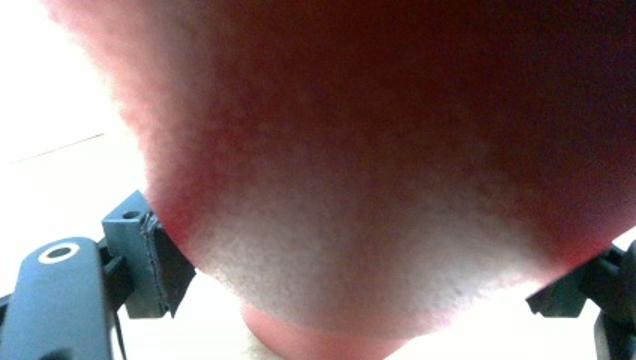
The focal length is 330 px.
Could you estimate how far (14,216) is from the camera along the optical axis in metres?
0.130

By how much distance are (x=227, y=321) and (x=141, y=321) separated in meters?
0.029

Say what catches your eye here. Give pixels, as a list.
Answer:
- cup [375,150]

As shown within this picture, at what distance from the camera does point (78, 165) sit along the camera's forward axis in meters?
0.149

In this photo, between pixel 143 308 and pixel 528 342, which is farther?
pixel 528 342

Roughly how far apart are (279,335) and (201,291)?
0.041m

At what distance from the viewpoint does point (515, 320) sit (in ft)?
0.386

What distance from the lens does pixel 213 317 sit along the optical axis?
0.112m

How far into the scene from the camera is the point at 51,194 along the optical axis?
0.138 metres

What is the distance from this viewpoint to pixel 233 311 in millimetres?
114

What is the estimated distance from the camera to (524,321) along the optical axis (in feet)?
0.385

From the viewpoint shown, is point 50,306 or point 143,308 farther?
point 143,308

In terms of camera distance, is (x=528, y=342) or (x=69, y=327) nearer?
(x=69, y=327)

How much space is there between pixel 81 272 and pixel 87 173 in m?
0.109

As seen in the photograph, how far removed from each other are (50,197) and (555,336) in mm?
206

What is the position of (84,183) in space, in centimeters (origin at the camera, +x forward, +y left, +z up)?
(14.3, 10.3, -0.2)

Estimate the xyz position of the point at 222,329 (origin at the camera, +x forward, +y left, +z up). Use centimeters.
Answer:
(11.0, 3.2, -5.1)

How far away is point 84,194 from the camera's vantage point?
0.458 feet
